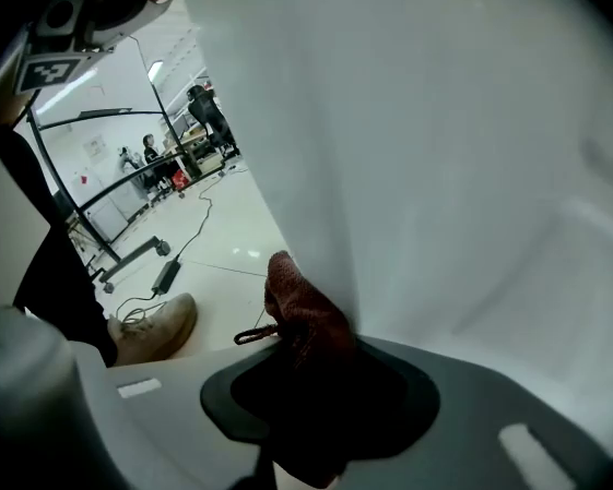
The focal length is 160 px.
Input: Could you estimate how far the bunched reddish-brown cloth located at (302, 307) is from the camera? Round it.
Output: Around 9 cm.
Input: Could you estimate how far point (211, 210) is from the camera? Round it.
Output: Around 79 cm.
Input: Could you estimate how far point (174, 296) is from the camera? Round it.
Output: Around 38 cm.
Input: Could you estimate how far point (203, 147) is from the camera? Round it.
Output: Around 293 cm.
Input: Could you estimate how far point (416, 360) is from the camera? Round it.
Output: Around 5 cm.
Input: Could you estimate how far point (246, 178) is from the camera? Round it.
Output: Around 108 cm.
